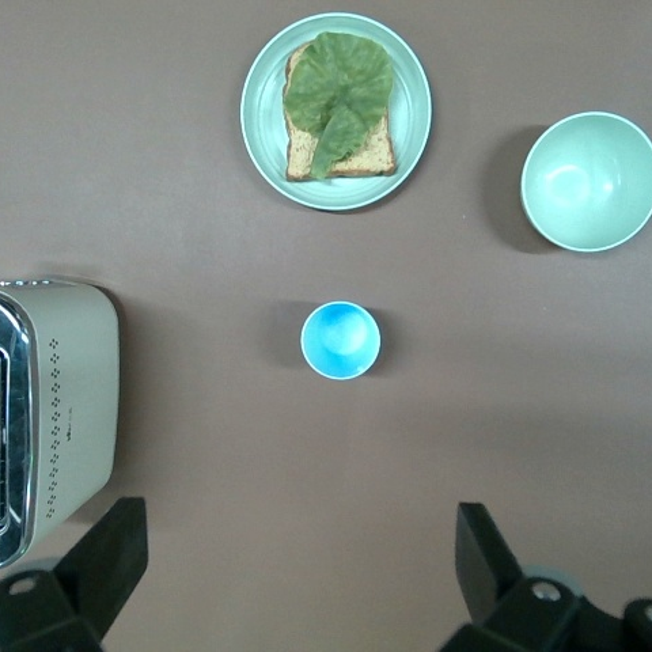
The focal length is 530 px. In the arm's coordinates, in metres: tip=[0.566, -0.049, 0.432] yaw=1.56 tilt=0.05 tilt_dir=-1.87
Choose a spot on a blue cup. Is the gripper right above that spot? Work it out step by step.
Blue cup: pixel (338, 333)
Spot straight below the gripper: (343, 359)
Error right in the image ≈ -0.005 m
Error up in the image ≈ 0.028 m
Image right, in the arm's axes = (cos(yaw), sin(yaw)) = (cos(1.56), sin(1.56)) = (0.011, 1.000)
Image up, in the arm's axes = (-sin(yaw), cos(yaw)) = (-1.000, 0.011)
Move = error right × image right + error up × image up = -0.005 × (0.011, 1.000) + 0.028 × (-1.000, 0.011) = (-0.028, -0.005) m
Goal = tip + move = (0.566, -0.049) + (-0.028, -0.005) = (0.538, -0.054) m
Distance to move = √((-0.028)² + (-0.005)²) = 0.028 m
Lined up (within 0.02 m)? 0.028 ≥ 0.02, so no
